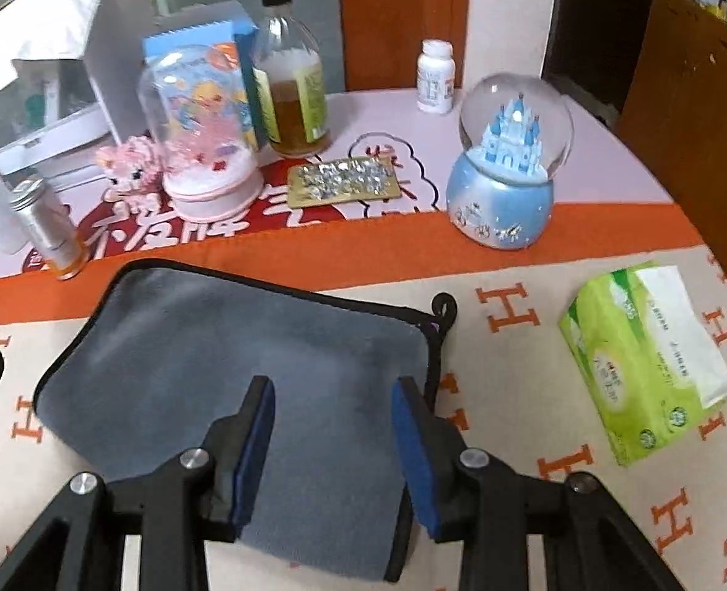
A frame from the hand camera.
(1) With the spot at x=552, y=490 as zero, what's the depth of the spot at x=568, y=311?
Solution: 20.0 cm
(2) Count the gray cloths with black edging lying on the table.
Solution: There is one gray cloth with black edging.
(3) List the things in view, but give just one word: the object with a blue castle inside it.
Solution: Snowglobe
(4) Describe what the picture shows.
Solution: A black two-fingered gripper reaches over a table with a folded gray cloth, a green packet, and assorted bottles and ornaments along the back.
(5) Of the green tissue pack at pixel x=647, y=368 and the spot at x=542, y=490, which has the smaller depth?
Solution: the spot at x=542, y=490
